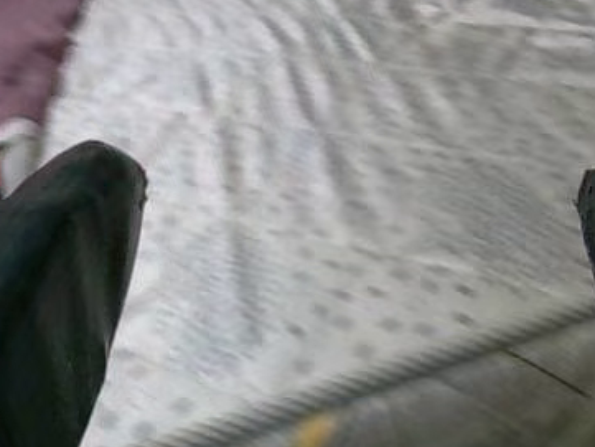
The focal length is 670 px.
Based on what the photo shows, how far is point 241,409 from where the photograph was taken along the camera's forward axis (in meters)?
0.293

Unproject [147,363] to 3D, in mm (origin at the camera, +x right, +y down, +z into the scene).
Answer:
(-69, 64, 321)

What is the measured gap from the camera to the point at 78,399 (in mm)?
81

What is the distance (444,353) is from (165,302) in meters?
0.143

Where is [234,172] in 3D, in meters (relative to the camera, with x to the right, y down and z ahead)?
(-0.041, -0.034, 0.441)

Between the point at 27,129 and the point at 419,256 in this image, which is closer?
the point at 419,256

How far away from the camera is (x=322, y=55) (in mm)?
568

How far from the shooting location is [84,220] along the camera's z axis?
0.078m

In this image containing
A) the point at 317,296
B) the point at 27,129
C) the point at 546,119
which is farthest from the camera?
the point at 27,129

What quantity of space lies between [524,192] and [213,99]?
0.870 ft

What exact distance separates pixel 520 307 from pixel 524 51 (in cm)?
27.7

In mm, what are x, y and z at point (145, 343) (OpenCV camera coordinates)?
(-72, 57, 331)

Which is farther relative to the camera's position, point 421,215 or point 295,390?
point 421,215

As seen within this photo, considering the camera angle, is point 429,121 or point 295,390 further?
point 429,121

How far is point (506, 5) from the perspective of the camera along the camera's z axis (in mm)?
589

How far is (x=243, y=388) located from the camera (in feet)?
0.987

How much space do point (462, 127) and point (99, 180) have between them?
0.383 m

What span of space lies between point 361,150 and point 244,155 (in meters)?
0.080

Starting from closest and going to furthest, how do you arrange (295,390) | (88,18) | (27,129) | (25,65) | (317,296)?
1. (295,390)
2. (317,296)
3. (27,129)
4. (25,65)
5. (88,18)

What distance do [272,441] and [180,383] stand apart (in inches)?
2.05

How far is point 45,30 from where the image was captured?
0.671 meters

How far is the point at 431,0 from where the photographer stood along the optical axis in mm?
628

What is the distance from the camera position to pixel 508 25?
0.556 meters
